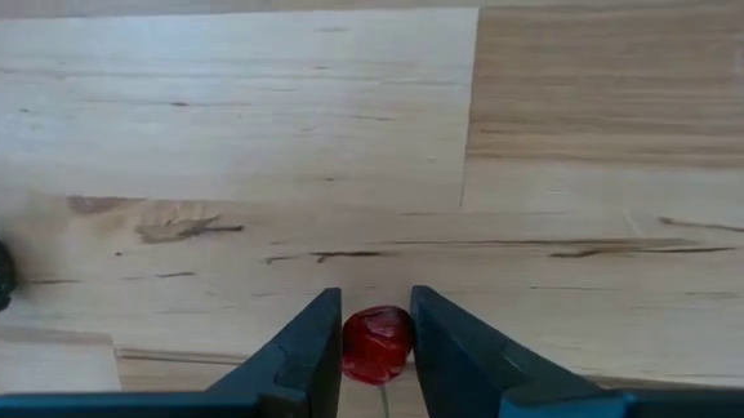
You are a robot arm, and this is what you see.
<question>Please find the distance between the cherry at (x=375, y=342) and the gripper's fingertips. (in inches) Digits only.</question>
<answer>0.5</answer>
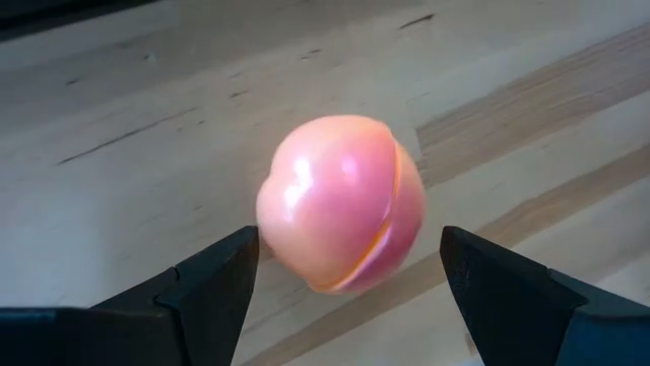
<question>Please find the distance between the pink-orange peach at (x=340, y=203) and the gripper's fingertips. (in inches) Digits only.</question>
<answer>0.8</answer>
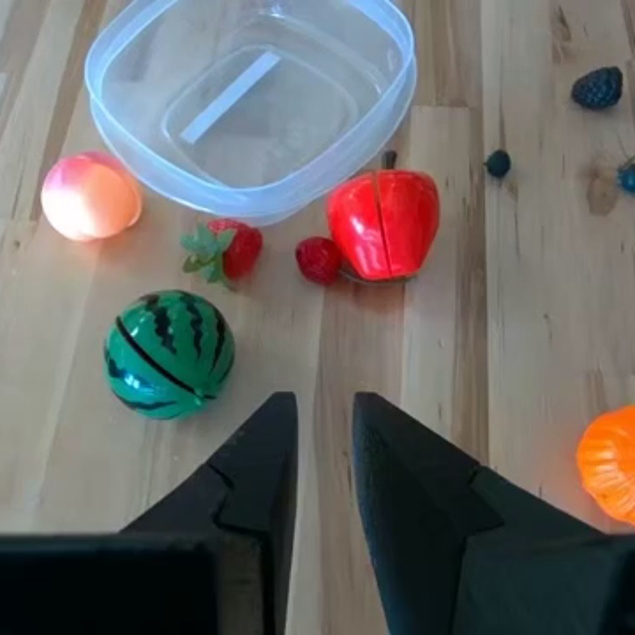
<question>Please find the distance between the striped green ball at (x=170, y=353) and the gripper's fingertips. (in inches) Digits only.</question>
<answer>6.0</answer>
